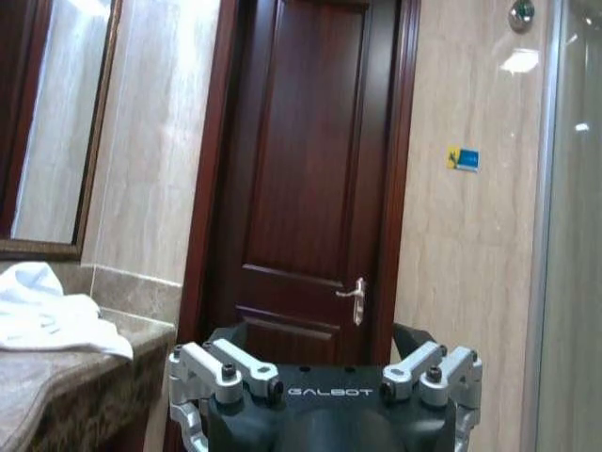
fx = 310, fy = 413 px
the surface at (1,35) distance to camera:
1.291 metres
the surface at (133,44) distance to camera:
1.255 metres
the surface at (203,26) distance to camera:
1.252 metres
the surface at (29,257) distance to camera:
0.914 metres
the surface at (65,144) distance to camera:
1.215 metres
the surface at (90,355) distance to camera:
0.765 metres
